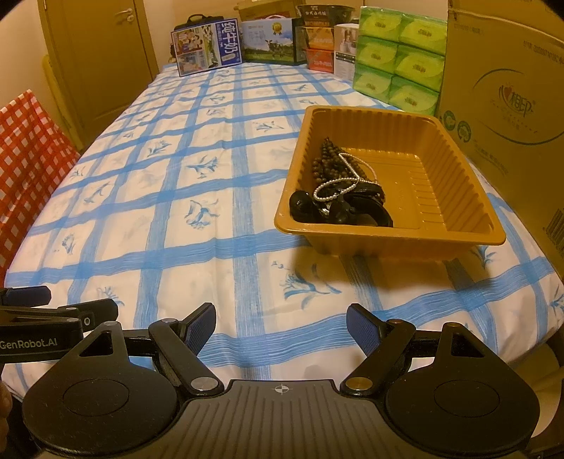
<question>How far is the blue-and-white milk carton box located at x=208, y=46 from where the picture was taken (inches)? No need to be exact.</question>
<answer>around 33 inches</answer>
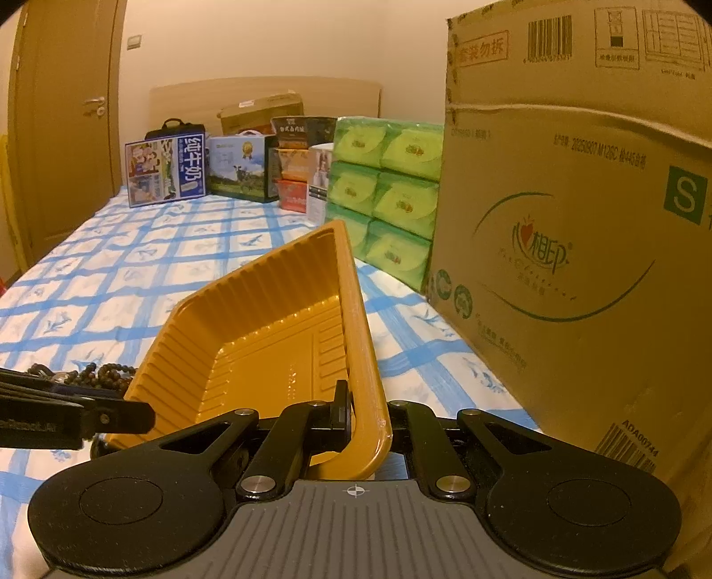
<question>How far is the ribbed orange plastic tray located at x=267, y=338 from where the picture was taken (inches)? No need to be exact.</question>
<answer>around 12 inches</answer>
